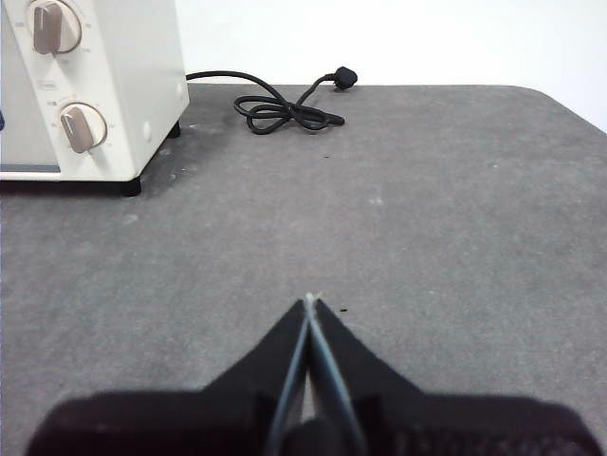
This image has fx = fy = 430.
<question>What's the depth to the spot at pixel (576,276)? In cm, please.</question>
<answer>From the viewpoint of this photo, the spot at pixel (576,276) is 32 cm away.</answer>
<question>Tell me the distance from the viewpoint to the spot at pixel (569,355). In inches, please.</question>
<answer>Measured from the camera, the spot at pixel (569,355) is 10 in away.</answer>
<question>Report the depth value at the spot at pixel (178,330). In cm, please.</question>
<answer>The spot at pixel (178,330) appears at a camera distance of 27 cm.</answer>
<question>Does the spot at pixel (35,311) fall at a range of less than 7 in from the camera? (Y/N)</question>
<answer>N</answer>
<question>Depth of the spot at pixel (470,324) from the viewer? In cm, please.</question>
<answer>Along the camera's viewing axis, the spot at pixel (470,324) is 28 cm out.</answer>
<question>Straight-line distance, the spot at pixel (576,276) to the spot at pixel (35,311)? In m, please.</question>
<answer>The spot at pixel (35,311) lies at a distance from the spot at pixel (576,276) of about 0.38 m.</answer>
